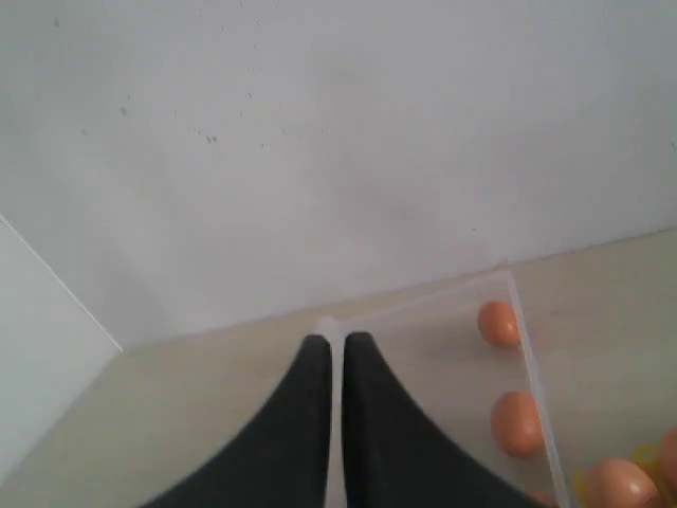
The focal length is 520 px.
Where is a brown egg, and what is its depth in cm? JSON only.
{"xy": [515, 422], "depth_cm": 41.1}
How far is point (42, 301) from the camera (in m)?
0.989
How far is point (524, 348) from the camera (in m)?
0.535
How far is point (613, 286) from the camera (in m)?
0.551
